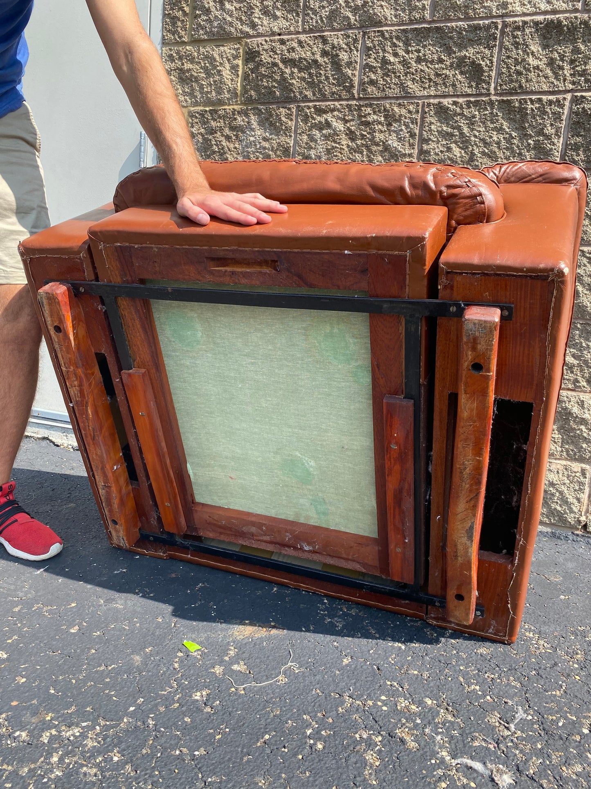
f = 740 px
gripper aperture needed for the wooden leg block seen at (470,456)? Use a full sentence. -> The real width of the wooden leg block seen at (470,456) is roughly 0.05 m.
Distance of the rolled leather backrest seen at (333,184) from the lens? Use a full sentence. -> Relative to the camera, the rolled leather backrest seen at (333,184) sits at a depth of 1.41 m.
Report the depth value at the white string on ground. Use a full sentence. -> By my estimate, the white string on ground is 1.42 m from the camera.
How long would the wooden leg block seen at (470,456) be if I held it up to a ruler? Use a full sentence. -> In the real world, the longest dimension of the wooden leg block seen at (470,456) is about 0.56 m.
